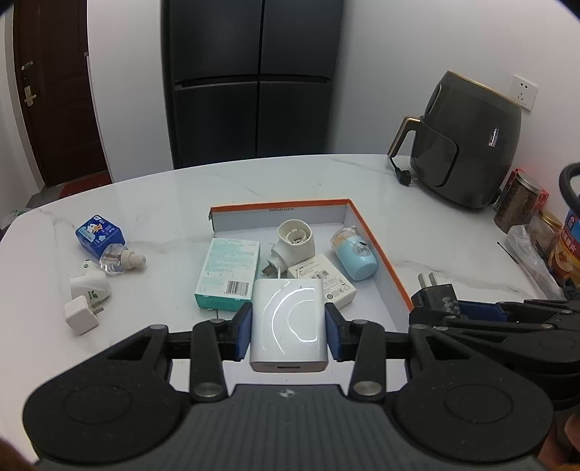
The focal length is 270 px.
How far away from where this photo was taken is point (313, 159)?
2.102ft

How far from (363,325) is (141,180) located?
1.929 ft

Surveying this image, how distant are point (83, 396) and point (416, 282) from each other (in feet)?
1.379

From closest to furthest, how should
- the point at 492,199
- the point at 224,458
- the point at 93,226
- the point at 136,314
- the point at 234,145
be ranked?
the point at 224,458
the point at 136,314
the point at 93,226
the point at 492,199
the point at 234,145

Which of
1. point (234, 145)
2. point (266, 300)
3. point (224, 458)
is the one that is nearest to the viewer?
point (224, 458)

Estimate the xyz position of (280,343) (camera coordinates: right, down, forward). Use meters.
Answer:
(-0.004, 0.046, 0.125)

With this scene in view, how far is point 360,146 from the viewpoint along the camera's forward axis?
1.271 m

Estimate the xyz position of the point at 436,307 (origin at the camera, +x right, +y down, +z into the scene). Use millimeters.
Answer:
(102, 41, 166)

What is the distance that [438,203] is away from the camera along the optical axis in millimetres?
559

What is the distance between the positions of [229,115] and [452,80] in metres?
1.035

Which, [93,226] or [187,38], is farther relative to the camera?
[187,38]

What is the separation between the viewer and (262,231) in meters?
0.433

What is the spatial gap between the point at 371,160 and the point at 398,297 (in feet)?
1.549

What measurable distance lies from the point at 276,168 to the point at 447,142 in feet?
1.277

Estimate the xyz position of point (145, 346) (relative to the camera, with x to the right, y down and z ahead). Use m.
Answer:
(-0.052, 0.036, 0.083)

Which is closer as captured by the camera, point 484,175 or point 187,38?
point 484,175

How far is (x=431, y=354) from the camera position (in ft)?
0.239

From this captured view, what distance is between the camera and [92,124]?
1522mm

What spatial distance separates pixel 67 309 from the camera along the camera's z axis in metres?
0.250

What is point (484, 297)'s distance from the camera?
0.368 meters

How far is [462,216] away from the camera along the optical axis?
536 mm

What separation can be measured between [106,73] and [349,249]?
4.049 feet
